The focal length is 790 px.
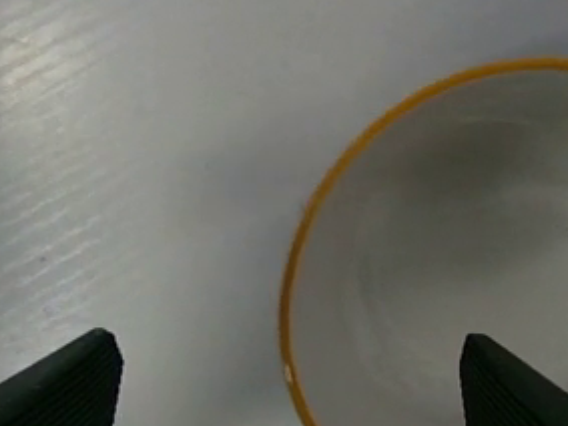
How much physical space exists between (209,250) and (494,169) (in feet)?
0.272

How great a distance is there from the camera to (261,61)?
21.1 cm

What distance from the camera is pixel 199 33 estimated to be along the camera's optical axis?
209mm

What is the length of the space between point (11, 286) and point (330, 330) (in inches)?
3.52

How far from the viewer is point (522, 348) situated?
23.0cm

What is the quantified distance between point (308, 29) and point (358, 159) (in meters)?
0.037

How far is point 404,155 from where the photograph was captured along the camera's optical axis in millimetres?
216

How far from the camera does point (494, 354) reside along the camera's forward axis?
0.418ft

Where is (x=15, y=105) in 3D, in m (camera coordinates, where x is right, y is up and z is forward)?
(-0.070, 0.028, 0.209)

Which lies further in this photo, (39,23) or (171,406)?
(171,406)

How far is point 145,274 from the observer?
0.219m

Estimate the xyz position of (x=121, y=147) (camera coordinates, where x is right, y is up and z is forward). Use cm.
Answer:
(-4.3, 1.7, 21.3)

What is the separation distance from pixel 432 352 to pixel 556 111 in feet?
0.254

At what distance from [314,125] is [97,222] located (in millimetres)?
64

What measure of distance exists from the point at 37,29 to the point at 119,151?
0.037m

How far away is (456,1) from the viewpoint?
0.693 ft

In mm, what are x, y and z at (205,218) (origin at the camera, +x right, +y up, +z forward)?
(-21, -2, 217)

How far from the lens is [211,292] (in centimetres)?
22.1

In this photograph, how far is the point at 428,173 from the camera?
0.716 ft
